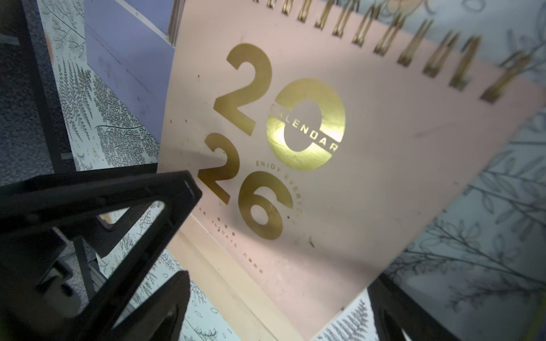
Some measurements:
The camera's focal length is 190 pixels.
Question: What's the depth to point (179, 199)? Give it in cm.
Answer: 8.1 centimetres from the camera.

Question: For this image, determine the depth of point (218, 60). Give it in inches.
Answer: Around 3.9 inches.

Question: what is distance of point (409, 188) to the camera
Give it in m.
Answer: 0.072 metres or so.

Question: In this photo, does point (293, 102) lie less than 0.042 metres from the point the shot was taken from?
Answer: no

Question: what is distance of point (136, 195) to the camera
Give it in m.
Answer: It's about 0.071 metres away.

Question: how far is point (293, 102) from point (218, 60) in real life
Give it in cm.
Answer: approx 4.8 centimetres

